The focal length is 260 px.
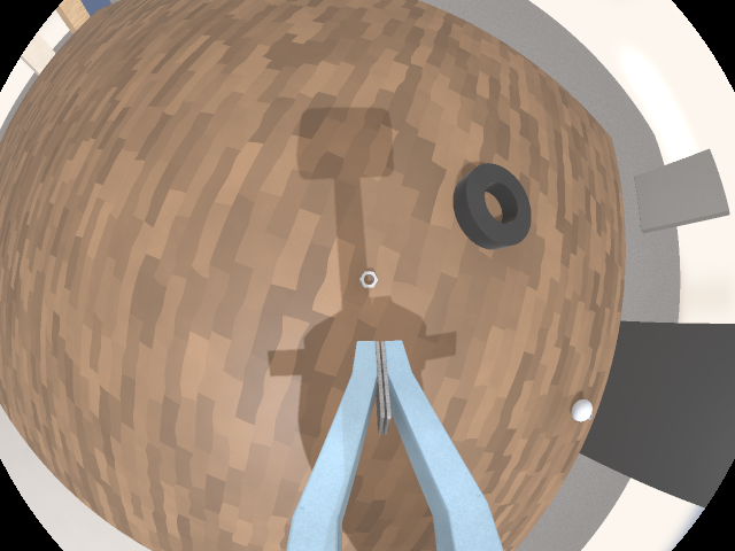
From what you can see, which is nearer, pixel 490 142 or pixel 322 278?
pixel 322 278

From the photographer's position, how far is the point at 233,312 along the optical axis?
141 mm

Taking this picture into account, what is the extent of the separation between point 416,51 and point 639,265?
235.3cm

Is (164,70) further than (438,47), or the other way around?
(438,47)

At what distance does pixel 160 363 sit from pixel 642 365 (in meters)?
1.85

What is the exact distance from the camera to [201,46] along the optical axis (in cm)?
14.3

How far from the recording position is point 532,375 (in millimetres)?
179

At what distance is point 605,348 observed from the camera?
20.7 cm

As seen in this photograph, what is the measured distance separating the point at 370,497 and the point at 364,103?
12.09 inches

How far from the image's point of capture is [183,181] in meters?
0.14

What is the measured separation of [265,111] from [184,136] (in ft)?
0.22

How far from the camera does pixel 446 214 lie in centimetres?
17.2

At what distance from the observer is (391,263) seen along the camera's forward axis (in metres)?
0.16

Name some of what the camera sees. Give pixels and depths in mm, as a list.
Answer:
- nut (373, 279): 155 mm
- bulb (582, 410): 171 mm

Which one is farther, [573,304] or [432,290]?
[573,304]

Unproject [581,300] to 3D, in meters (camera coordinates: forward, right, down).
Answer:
(0.198, 0.222, 0.026)

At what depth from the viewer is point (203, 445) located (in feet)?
0.42

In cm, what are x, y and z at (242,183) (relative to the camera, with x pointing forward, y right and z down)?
(14.7, -8.2, -6.1)
